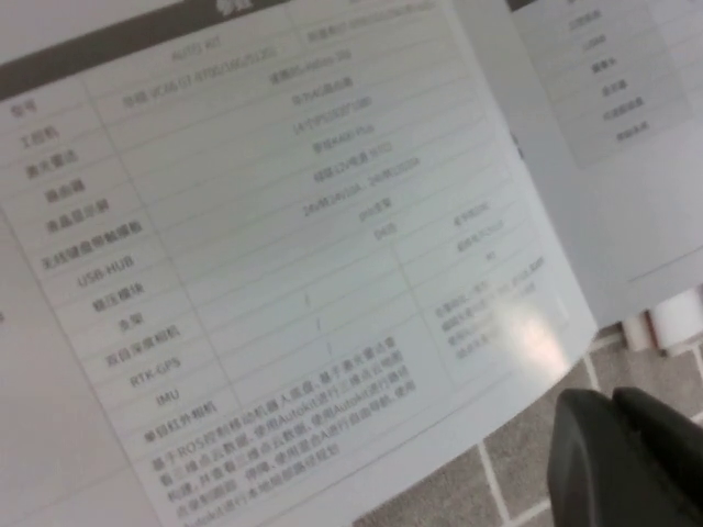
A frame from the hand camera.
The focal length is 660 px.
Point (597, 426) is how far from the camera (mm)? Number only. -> 95
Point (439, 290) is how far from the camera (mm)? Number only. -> 211
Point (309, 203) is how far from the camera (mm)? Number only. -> 202
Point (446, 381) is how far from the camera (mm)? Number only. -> 208
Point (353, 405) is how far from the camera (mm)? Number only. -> 199
